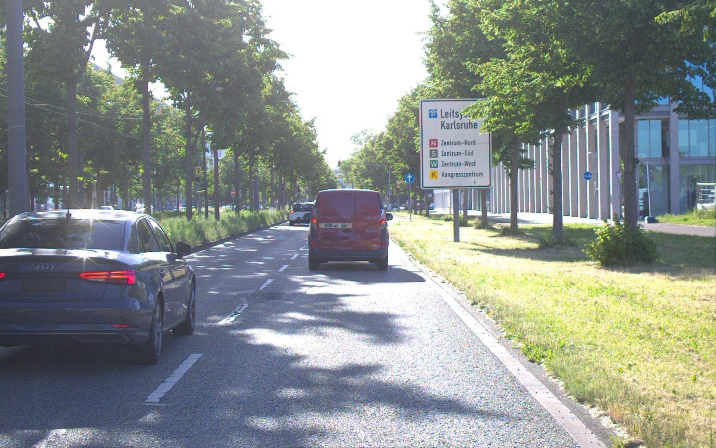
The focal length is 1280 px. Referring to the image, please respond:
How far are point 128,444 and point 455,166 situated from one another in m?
35.4

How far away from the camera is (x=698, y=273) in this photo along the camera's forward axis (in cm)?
2430

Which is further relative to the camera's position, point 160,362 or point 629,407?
point 160,362

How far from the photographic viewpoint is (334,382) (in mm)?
10574

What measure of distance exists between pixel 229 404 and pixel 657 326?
20.4 feet

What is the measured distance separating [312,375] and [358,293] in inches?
366

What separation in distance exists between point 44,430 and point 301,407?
1867 millimetres

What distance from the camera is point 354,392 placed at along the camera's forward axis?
32.8ft

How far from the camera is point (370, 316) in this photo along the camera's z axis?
16.3 meters

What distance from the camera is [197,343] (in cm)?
1321

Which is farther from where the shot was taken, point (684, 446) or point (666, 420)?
point (666, 420)

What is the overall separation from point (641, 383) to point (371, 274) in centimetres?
1597

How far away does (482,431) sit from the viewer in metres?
8.32

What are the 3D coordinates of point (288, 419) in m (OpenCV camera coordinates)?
(-0.46, 1.35, 8.70)

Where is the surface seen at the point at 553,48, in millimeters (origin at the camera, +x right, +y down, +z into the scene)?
(4398, -3753, 28314)

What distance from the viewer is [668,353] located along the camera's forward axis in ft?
37.5

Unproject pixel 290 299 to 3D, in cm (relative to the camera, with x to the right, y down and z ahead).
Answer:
(-97, 117, 1894)

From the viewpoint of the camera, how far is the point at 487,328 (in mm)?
14704

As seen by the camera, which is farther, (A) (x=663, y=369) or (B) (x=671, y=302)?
(B) (x=671, y=302)

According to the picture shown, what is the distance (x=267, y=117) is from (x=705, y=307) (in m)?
41.4

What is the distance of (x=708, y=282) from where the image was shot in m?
22.6

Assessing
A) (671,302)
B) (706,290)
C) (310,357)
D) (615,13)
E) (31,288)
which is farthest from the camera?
(615,13)

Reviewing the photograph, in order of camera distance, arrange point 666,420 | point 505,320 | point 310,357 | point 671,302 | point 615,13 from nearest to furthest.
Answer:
point 666,420, point 310,357, point 505,320, point 671,302, point 615,13
